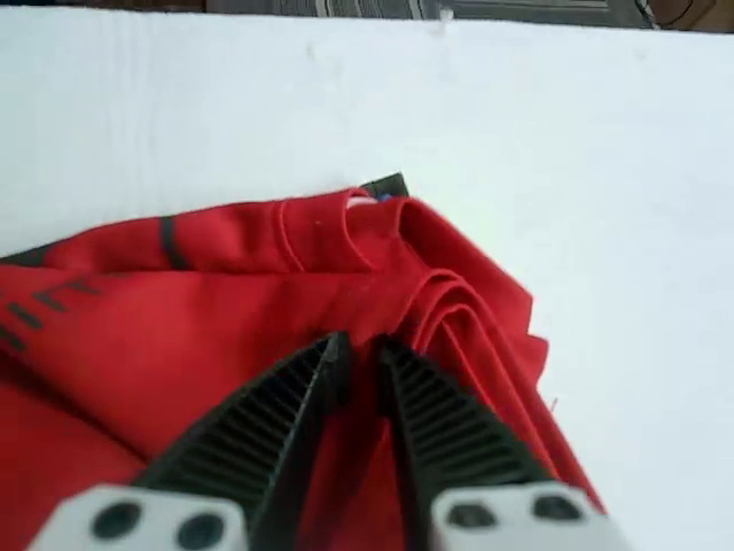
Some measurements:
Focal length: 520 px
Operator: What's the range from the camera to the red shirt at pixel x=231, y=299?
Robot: It's about 16.3 centimeters away.
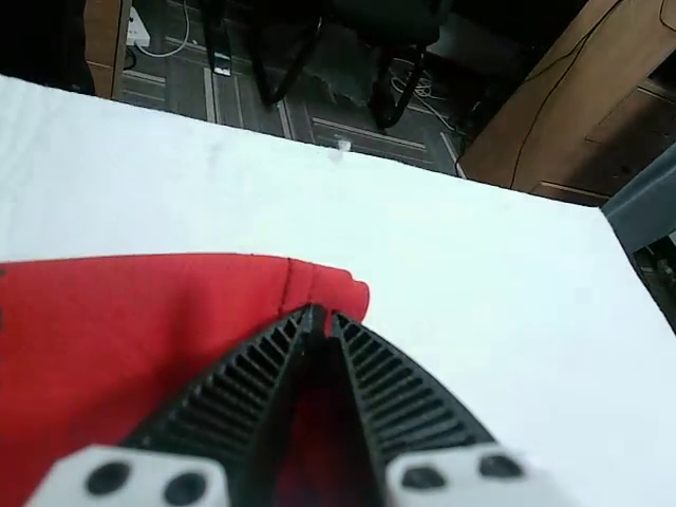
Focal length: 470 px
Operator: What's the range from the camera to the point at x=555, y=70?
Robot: It's about 160.5 centimeters away.
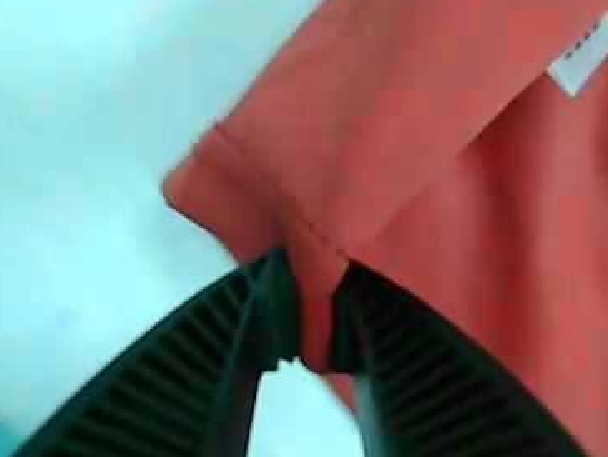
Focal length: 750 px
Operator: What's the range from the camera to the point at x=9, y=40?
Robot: It's about 18.6 centimeters away.
